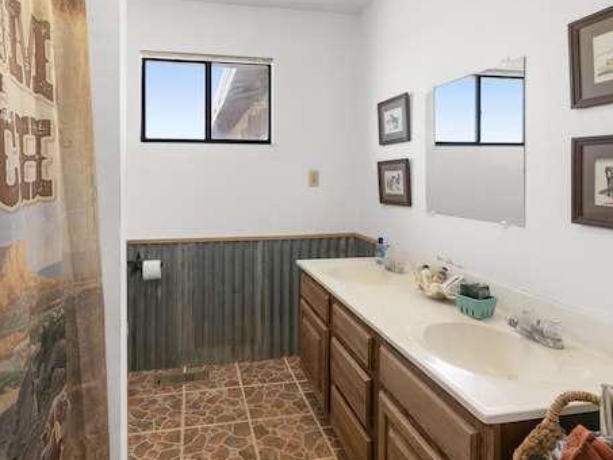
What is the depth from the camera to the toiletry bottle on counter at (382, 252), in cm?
224.3
